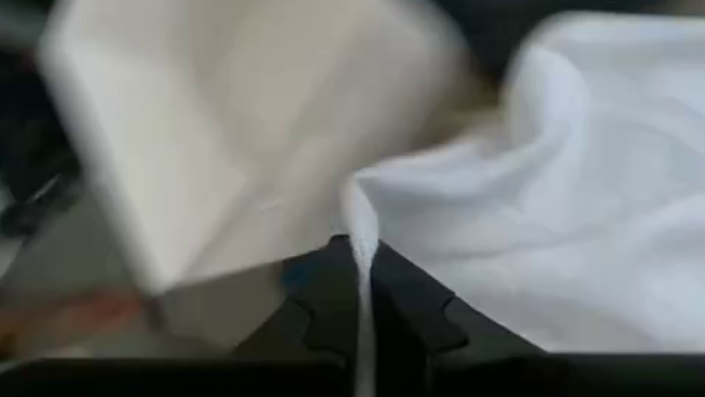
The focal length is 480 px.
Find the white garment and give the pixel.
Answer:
(362, 295)

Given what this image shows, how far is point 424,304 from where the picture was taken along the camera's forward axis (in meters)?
0.074

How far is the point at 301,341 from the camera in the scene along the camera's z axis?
0.062 metres

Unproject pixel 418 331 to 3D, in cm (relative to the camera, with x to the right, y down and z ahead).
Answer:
(0.9, 1.8, 6.6)

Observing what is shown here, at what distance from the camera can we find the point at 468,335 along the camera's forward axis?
0.065 m

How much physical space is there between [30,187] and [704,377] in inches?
30.75

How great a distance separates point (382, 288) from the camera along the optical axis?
8.1cm

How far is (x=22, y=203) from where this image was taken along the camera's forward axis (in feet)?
2.121

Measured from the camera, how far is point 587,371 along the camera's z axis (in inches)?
1.45

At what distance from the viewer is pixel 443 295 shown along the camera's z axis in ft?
0.253

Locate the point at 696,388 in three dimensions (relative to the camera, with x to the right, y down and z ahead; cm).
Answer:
(2.5, 1.4, 3.8)

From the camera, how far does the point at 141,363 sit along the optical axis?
3.5 centimetres
